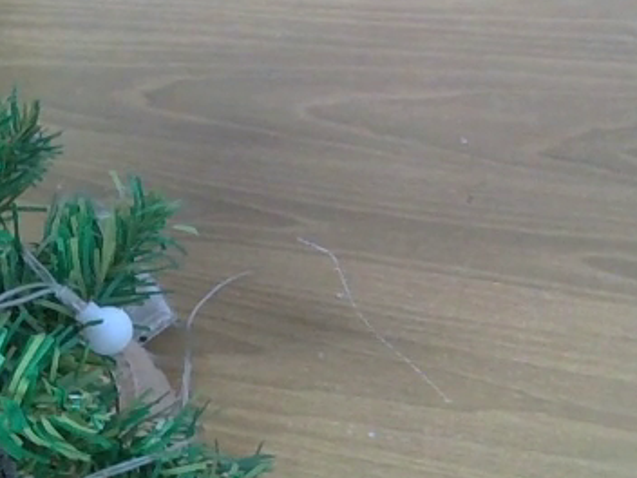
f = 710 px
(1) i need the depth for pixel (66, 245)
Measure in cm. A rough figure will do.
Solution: 23 centimeters
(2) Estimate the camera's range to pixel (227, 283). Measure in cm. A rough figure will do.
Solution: 38 centimeters
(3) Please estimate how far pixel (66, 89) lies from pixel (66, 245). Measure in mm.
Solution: 265 millimeters
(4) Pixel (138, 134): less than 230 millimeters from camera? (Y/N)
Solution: N
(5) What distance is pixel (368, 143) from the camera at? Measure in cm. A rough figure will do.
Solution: 39 centimeters
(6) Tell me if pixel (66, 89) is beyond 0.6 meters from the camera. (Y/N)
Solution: N
